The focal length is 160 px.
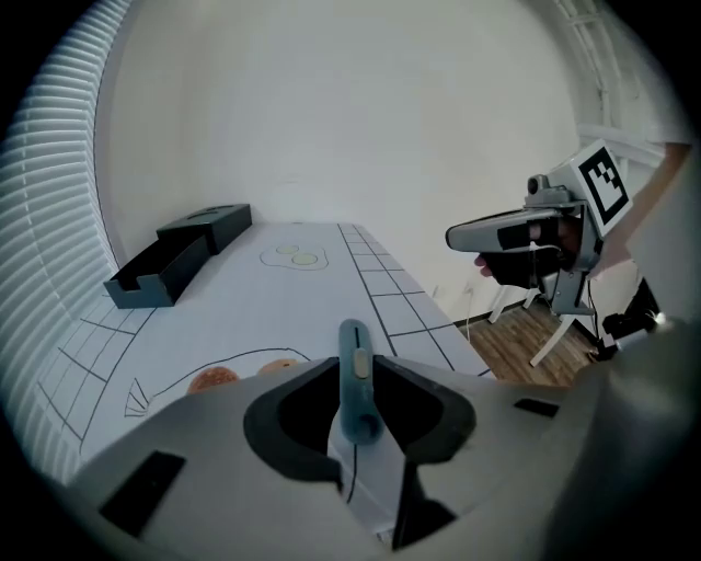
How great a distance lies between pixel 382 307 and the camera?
0.675 feet

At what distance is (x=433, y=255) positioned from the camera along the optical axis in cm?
69.8

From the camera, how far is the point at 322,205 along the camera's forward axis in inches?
19.53

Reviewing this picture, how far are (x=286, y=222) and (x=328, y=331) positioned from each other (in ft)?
1.463

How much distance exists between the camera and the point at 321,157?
420 millimetres

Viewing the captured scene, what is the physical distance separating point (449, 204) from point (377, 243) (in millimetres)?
437

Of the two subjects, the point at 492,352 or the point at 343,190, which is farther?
the point at 492,352

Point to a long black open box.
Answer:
(174,261)

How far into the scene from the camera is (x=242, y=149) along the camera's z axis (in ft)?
1.147

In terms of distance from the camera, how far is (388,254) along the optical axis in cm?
35.2

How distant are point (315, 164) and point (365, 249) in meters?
0.312

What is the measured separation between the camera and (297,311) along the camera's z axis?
0.608 feet

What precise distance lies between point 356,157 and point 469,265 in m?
0.784

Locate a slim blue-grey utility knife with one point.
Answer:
[355, 379]

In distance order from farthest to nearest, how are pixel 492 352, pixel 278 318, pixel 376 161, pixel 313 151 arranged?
pixel 492 352, pixel 376 161, pixel 313 151, pixel 278 318

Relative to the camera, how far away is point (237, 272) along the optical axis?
0.237 meters

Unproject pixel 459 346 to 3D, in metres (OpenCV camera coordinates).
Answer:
(0.119, 0.075, 0.157)

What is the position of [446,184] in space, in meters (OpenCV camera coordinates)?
(0.365, -0.367, 0.536)

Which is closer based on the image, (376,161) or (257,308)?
(257,308)
